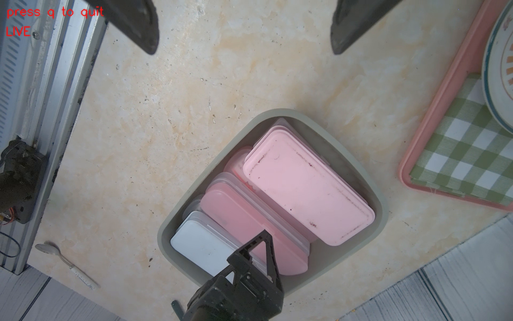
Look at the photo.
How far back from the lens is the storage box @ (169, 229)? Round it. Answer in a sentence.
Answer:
The range from the camera to the storage box @ (169, 229) is 33 cm.
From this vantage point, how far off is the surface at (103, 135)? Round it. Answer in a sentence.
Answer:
Looking through the camera, the surface at (103, 135) is about 33 cm away.
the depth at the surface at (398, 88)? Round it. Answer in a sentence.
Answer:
Looking through the camera, the surface at (398, 88) is about 26 cm away.
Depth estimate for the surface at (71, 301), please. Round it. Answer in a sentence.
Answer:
The range from the camera to the surface at (71, 301) is 52 cm.
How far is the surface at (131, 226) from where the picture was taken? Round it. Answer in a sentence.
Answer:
The distance between the lens and the surface at (131, 226) is 40 cm.
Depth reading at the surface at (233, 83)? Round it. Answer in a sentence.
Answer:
The camera is separated from the surface at (233, 83) by 28 cm.
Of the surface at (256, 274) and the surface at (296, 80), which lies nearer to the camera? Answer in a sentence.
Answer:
Checking the surface at (256, 274) against the surface at (296, 80), the one with less depth is the surface at (256, 274).
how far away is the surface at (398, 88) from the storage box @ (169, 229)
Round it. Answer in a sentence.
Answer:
The 3D distance between the storage box @ (169, 229) and the surface at (398, 88) comes to 43 cm.
